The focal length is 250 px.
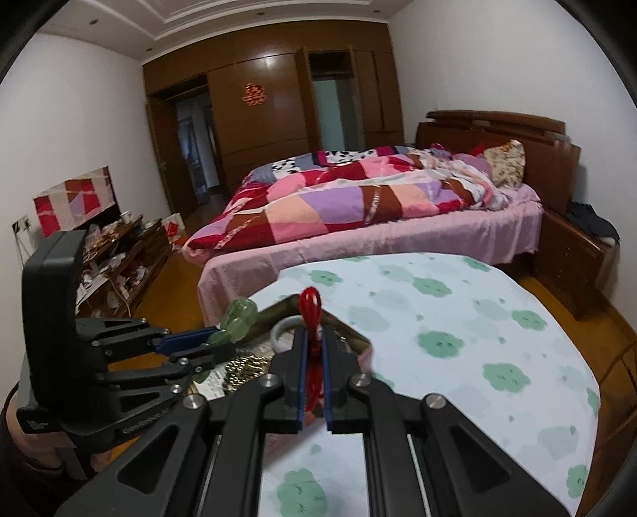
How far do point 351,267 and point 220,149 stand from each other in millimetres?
3115

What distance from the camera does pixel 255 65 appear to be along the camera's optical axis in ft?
7.370

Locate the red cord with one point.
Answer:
(309, 306)

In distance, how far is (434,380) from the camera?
238 millimetres

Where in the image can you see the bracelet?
(239, 314)

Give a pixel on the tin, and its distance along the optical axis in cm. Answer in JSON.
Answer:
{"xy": [279, 314], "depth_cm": 34.7}

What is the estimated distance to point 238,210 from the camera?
1165 millimetres

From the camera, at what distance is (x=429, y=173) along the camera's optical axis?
1178mm

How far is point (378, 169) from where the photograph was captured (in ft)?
3.953

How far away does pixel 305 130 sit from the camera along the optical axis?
2858 millimetres

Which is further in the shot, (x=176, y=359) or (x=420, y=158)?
(x=420, y=158)

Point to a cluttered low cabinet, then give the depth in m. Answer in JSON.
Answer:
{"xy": [120, 255], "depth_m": 1.399}

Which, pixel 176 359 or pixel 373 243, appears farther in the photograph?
pixel 373 243

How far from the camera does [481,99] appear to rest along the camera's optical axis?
1381mm

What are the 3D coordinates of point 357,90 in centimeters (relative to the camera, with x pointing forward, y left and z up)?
(252.6, -61.3, 239.8)

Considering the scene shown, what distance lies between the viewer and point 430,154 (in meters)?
1.553

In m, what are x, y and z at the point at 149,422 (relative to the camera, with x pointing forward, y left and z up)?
(0.085, 0.082, -0.076)

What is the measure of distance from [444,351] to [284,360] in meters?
0.261

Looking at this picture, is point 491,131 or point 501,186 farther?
point 491,131

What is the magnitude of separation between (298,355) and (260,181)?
5.689 feet

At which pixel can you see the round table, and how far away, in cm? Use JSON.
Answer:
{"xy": [458, 318], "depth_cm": 30.5}

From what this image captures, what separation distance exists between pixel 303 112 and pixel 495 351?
10.955ft
